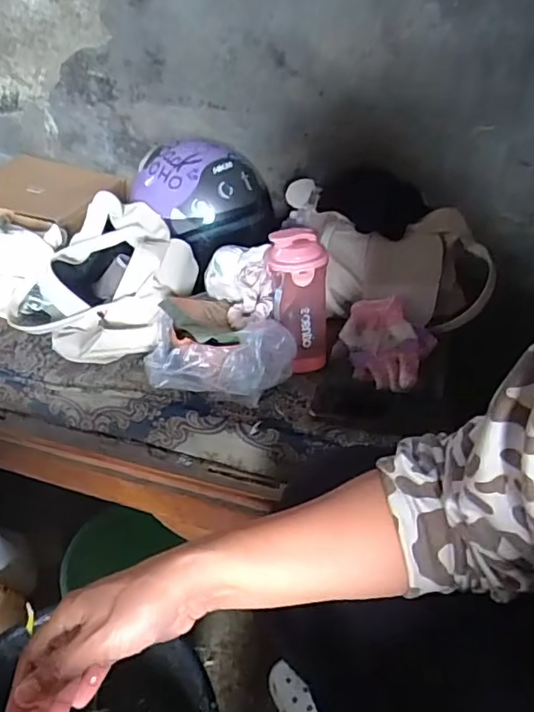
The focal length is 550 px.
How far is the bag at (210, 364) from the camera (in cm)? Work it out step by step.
Endpoints: (156, 344), (292, 370)
Real size ≈ 18.5 cm
Size in pixels = √((292 - 156)² + (370 - 344)²) = 138 px
Distance from the camera = focal length · real size / size in pixels = 550 · 18.5 / 138 = 73.7 cm
